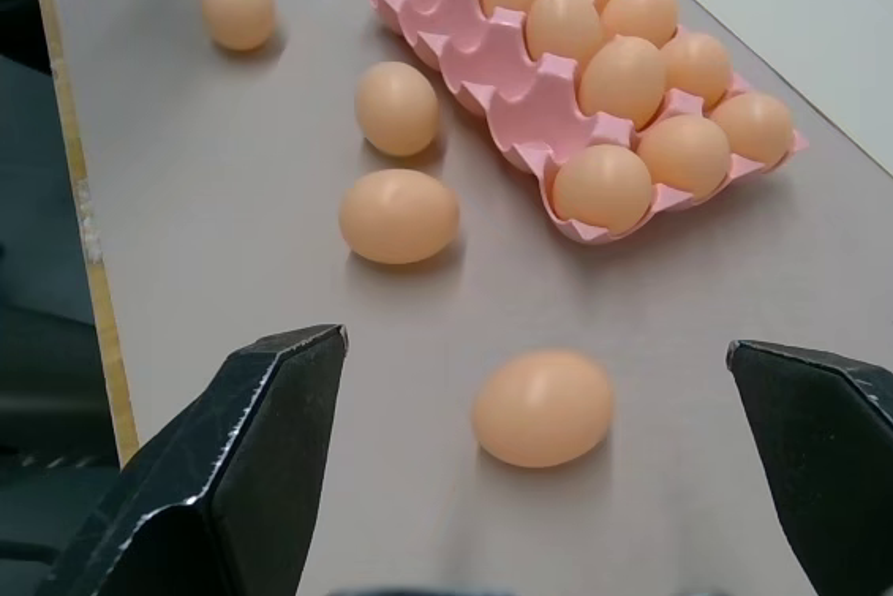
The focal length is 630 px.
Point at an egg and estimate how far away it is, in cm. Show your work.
Location: (542, 410)
Edge pixels: (473, 409), (612, 409)
Apparent span = 612 - 473 = 139 px
True span: about 4.4 cm
Depth = focal length * true span / apparent span = 630 * 4.4 / 139 = 19.9 cm
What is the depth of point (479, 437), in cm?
20.1
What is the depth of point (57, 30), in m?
0.34
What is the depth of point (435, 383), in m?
0.22
